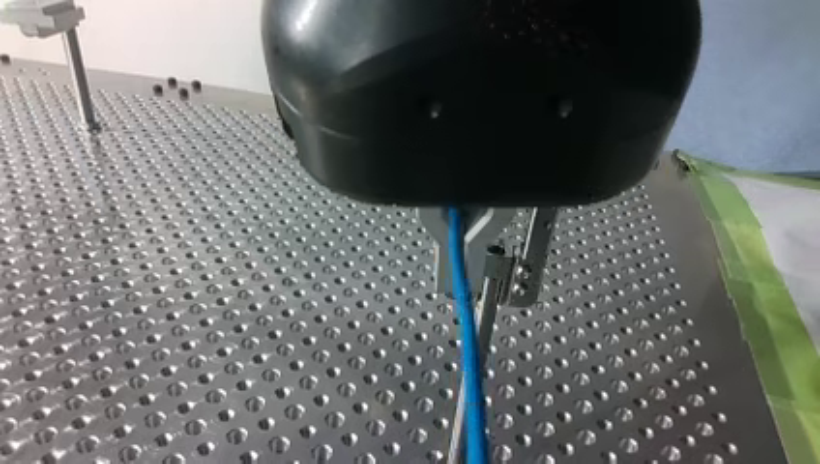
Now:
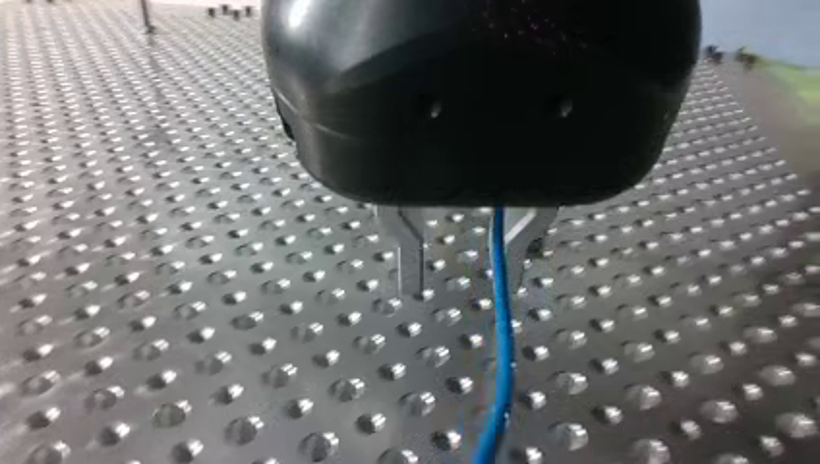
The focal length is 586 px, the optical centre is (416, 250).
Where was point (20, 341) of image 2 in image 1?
out of view
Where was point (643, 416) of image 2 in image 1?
out of view
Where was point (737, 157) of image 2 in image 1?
[660, 334]
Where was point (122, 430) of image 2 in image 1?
out of view
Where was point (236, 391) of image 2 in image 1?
out of view
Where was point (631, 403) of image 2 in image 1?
out of view
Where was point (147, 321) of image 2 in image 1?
out of view
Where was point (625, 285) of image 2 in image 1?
out of view
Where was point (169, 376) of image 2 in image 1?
out of view
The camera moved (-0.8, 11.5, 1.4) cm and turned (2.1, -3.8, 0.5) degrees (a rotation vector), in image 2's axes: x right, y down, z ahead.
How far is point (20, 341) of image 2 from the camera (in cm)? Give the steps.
Match in image 1: out of view, so can't triangulate
Depth by eye ≈ 17.3 cm
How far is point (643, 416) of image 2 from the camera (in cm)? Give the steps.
Match in image 1: out of view, so can't triangulate
Depth by eye ≈ 15.8 cm
